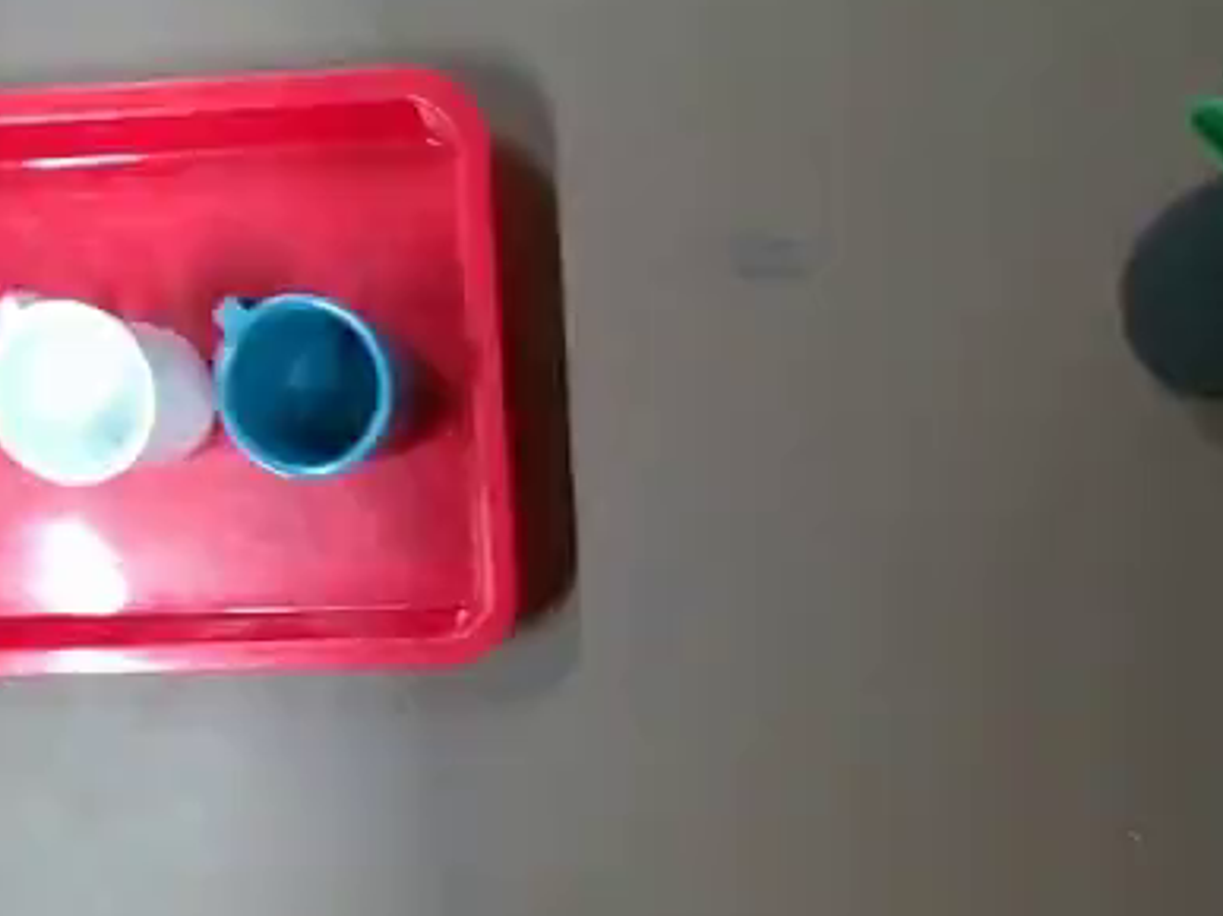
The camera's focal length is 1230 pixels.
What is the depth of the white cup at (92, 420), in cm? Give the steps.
Physical size: about 7.5 cm
Edge pixels: (81, 485), (111, 314)
Size in the image = sqrt((111 - 81)^2 + (485 - 314)^2) = 174 px
Depth = focal length * physical size / size in the image = 1230 * 7.5 / 174 = 53.0 cm
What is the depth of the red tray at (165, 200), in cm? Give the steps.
Physical size: about 26.0 cm
Edge pixels: (128, 87), (162, 667)
Size in the image = sqrt((162 - 128)^2 + (667 - 87)^2) = 581 px
Depth = focal length * physical size / size in the image = 1230 * 26.0 / 581 = 55.0 cm
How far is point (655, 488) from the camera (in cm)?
57.8
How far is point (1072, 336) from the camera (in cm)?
55.4
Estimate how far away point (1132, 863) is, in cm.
59.3
